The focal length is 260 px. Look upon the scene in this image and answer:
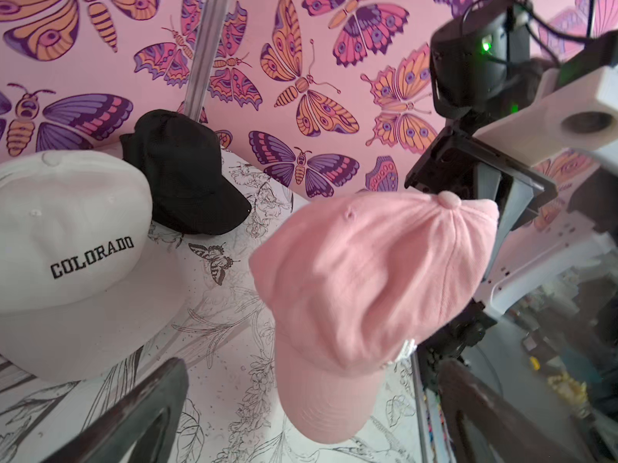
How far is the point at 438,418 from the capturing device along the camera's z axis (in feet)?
1.456

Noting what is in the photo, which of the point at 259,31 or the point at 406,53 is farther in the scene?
the point at 259,31

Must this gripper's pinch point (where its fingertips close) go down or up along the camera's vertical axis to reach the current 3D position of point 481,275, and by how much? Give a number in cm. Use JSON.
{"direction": "up", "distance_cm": 2.3}

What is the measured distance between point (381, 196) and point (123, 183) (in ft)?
1.020

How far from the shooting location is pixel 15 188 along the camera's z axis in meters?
0.253

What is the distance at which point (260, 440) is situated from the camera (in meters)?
0.303

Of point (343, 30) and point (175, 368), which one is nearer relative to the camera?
point (175, 368)

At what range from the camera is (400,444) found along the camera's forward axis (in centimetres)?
37.9

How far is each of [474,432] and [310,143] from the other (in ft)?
2.325

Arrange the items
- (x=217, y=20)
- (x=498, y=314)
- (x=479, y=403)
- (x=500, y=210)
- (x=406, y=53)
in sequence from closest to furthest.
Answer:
(x=479, y=403) < (x=500, y=210) < (x=498, y=314) < (x=406, y=53) < (x=217, y=20)

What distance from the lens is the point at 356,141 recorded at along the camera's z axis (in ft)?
2.274

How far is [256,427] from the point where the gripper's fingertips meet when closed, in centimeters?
27.7

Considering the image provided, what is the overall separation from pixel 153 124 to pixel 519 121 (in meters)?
0.455

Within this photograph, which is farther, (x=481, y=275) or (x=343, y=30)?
(x=343, y=30)

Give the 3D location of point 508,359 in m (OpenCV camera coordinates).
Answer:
(0.516, 0.309, 0.663)

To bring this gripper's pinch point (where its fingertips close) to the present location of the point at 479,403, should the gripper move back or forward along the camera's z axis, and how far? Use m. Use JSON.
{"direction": "back", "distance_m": 0.019}

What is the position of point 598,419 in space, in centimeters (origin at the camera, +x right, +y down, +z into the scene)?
(70.4, 42.6, 62.4)

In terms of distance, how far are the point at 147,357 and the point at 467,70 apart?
43.1cm

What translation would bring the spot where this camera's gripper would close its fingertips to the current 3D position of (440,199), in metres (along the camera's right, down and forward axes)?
(0.083, -0.068, 0.070)

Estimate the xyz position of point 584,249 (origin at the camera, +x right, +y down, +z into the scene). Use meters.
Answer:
(0.406, 0.024, 0.374)

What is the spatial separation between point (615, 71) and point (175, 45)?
0.717 m

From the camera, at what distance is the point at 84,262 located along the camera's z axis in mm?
283

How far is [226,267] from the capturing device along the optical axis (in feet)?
1.477

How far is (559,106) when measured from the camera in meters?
0.146

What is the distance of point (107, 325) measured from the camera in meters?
0.297

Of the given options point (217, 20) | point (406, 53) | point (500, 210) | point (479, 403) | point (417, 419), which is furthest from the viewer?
point (217, 20)

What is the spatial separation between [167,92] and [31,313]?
1.759 feet
